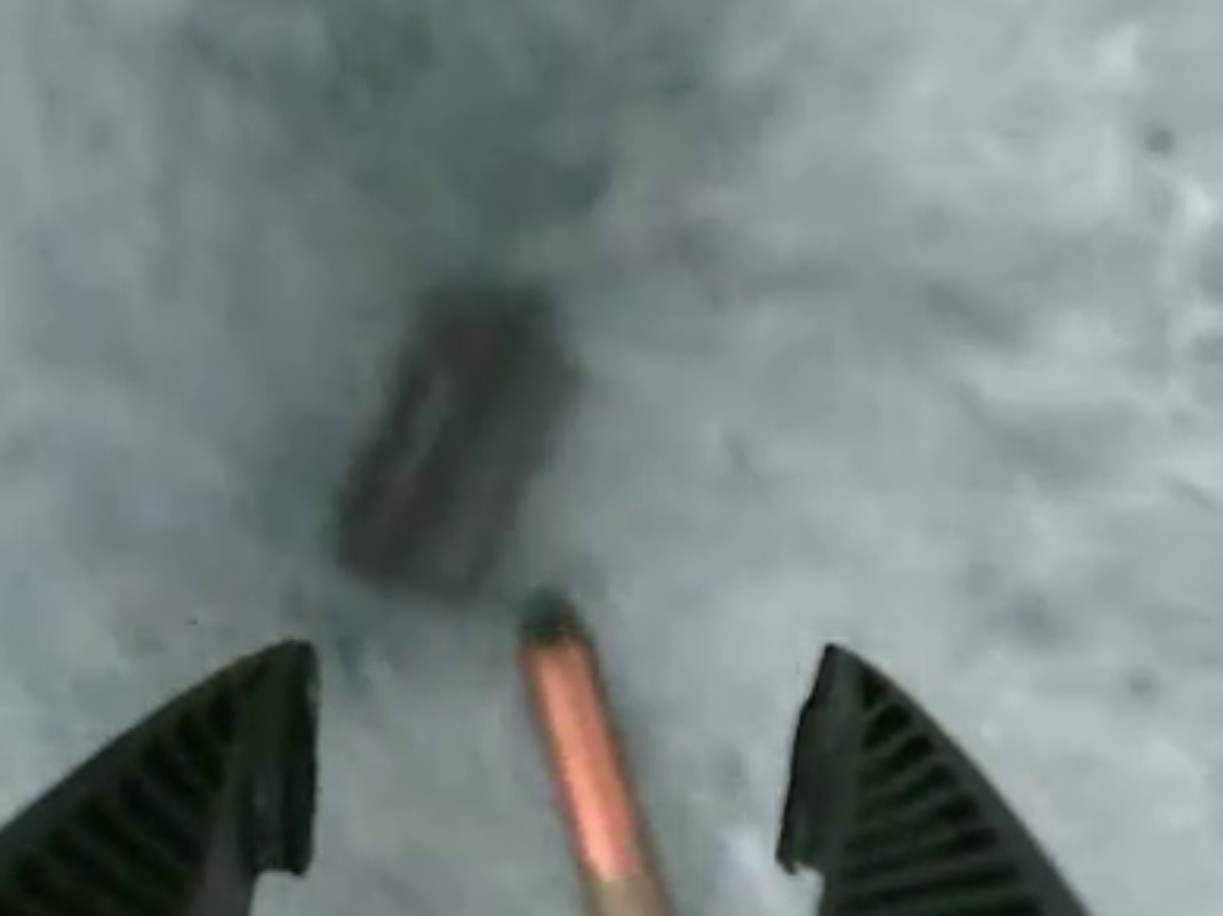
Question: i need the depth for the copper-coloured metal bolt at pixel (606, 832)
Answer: About 17 centimeters from the camera.

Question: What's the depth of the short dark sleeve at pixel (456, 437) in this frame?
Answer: I'd say 17 centimeters.

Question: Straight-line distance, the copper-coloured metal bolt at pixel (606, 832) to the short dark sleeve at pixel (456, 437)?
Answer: Best guess: 5 centimeters.

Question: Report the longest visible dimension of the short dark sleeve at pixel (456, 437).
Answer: Maybe 4 centimeters.

